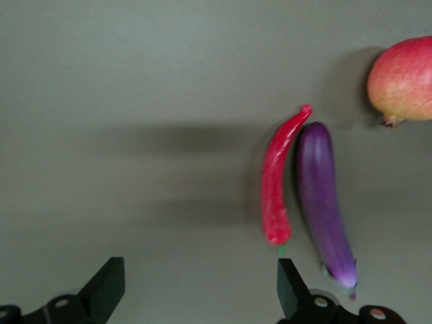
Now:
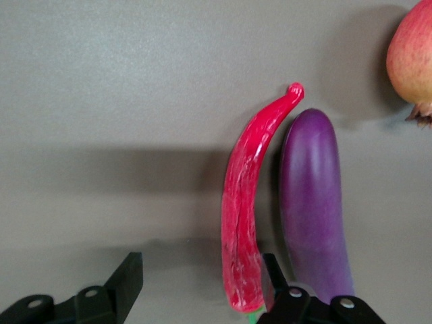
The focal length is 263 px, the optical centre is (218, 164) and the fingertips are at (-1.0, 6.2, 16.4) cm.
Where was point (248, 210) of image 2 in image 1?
[278, 184]
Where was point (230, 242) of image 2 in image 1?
[267, 202]
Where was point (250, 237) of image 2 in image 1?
[280, 199]
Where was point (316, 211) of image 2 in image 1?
[320, 183]
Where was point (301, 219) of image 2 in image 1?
[310, 188]
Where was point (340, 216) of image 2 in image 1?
[334, 186]
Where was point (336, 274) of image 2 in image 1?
[332, 219]
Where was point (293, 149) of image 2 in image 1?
[305, 147]
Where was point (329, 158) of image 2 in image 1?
[326, 153]
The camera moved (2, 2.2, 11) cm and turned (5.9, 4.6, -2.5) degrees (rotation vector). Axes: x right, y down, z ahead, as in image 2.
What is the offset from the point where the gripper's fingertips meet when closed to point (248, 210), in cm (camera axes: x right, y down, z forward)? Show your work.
In image 1: (278, 184)
Lens distortion: small
Without the rotation = (278, 184) rotated by (-5.9, -4.6, 2.5) degrees = (255, 213)
Parallax in x = 255 - 248 = 7 px, too small to triangulate
Depth: about 16.4 cm
Right of the camera = (x - centre x) * depth / focal length = (248 - 218) * 16.4 / 263 = 1.9 cm
Down from the camera = (y - centre y) * depth / focal length = (210 - 164) * 16.4 / 263 = 2.9 cm
Offset = (right, down, depth) - fingertips = (1.9, 2.9, 16.4) - (-1.0, 6.2, 16.4) = (2.9, -3.3, 0.0) cm
Would closing now pinch that exact spot? no
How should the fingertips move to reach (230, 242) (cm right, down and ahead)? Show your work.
In image 1: (267, 202)
Lens distortion: small
Without the rotation = (267, 202) rotated by (-5.9, -4.6, 2.5) degrees = (244, 231)
Parallax in x = 244 - 230 = 14 px
Pixels from centre = 244 - 218 = 26 px
Depth = (focal length * move right - pixels from centre * move ahead) / parallax = (263 * 2 - 26 * 11) / 14 = (526 - 286) / 14 = 240 / 14 = 17.1 cm
Right of the camera = (x - centre x) * depth / focal length = (230 - 218) * 17.1 / 263 = 0.8 cm
Down from the camera = (y - centre y) * depth / focal length = (242 - 164) * 17.1 / 263 = 5.1 cm
Offset = (right, down, depth) - fingertips = (0.8, 5.1, 17.1) - (-1.0, 6.2, 16.4) = (1.8, -1.1, 0.7) cm
Would closing now pinch that exact spot? maybe
